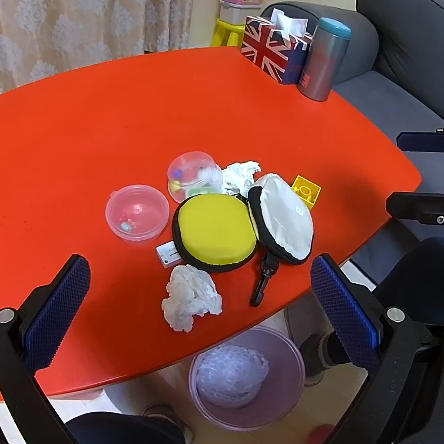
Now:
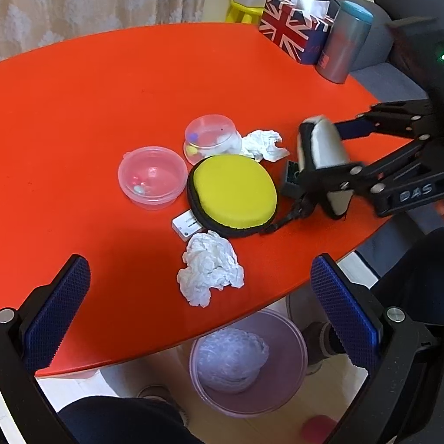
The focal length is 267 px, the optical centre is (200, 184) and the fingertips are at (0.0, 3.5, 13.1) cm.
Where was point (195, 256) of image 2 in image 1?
[177, 286]
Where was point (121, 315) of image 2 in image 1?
[113, 341]
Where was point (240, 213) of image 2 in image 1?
[218, 251]
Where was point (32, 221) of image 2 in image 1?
[29, 258]
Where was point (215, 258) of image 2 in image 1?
[194, 288]
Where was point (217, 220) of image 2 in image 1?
[196, 257]
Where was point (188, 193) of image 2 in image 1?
[171, 230]
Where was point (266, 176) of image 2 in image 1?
[246, 212]
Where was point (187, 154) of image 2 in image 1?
[171, 191]
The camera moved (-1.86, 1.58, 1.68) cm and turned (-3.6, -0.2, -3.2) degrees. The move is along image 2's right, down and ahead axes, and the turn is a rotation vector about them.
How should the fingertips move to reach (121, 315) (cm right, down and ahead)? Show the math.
In image 1: (113, 341)
Lens distortion: too large to triangulate
Estimated depth ≈ 17.5 cm
Right of the camera ≈ -5.9 cm
Down from the camera ≈ 9.7 cm
From the fingertips = (right, down, depth) - fingertips = (-5.9, 9.7, 17.5) - (0.0, 3.5, 13.1) = (-5.9, 6.2, 4.4) cm
If I closed now, would that point be between the fingertips? no
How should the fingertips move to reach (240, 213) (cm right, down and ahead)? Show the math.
In image 1: (218, 251)
Lens distortion: small
Corrected for the turn = (218, 251) rotated by (3.6, 0.2, 3.2) degrees = (215, 234)
Shift in x = 215 - 240 = -25 px
Pixels from centre = 215 - 200 = 15 px
Depth = (focal length * move right - pixels from centre * move ahead) / shift = (267 * (-1.86) - 15 * 1.68) / (-25) = (-496.62 - 25.2) / (-25) = -521.82 / (-25) = 20.9 cm
Right of the camera = (x - centre x) * depth / focal length = (240 - 200) * 20.9 / 267 = 3.1 cm
Down from the camera = (y - centre y) * depth / focal length = (213 - 184) * 20.9 / 267 = 2.3 cm
From the fingertips = (right, down, depth) - fingertips = (3.1, 2.3, 20.9) - (0.0, 3.5, 13.1) = (3.1, -1.2, 7.8) cm
If I closed now, would that point be between the fingertips? no
